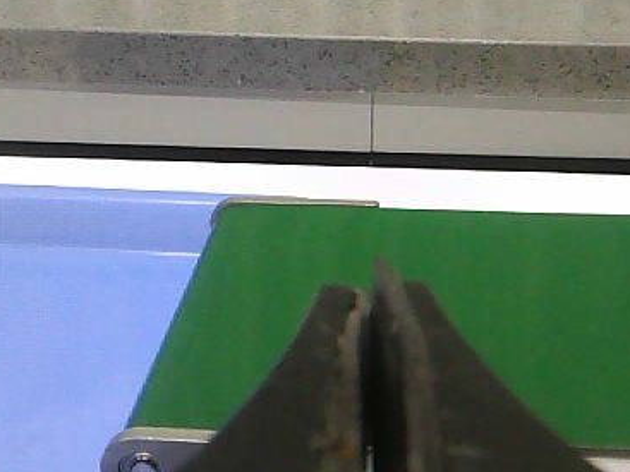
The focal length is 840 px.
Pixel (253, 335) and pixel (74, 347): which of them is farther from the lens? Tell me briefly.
Pixel (74, 347), I'd say.
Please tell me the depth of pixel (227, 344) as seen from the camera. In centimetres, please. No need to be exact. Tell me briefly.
Somewhere near 32 cm.
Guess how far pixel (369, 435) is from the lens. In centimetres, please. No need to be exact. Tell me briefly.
It's roughly 11 cm from the lens.
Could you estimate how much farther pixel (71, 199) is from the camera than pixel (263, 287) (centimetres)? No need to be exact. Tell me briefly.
Looks like 15 cm.
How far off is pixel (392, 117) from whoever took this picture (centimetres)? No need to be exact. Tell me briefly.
59 cm or so.
